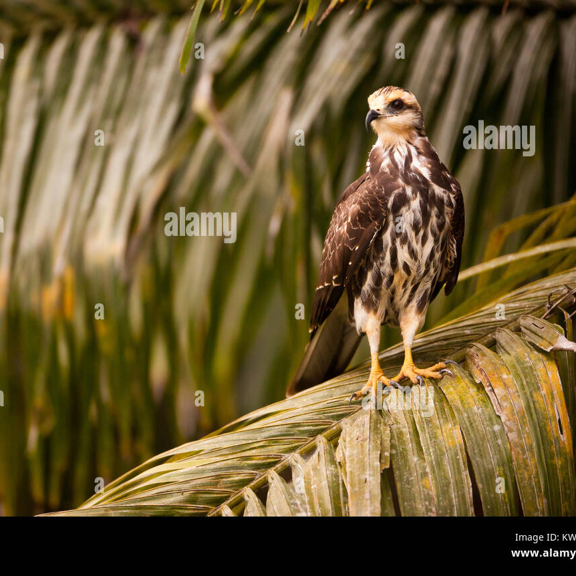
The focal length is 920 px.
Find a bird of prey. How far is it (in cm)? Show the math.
Position in the image: (386, 250)
Edges: (353, 396), (415, 99)
Span in pixels = sqrt((415 - 353)**2 + (396 - 99)**2) = 303 px
Physical span ~ 37.0 cm
Distance = focal length * physical span / span in pixels = 920 * 37.0 / 303 = 112.3 cm
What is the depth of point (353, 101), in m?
1.251
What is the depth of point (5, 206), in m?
1.263
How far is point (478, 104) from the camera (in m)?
1.254
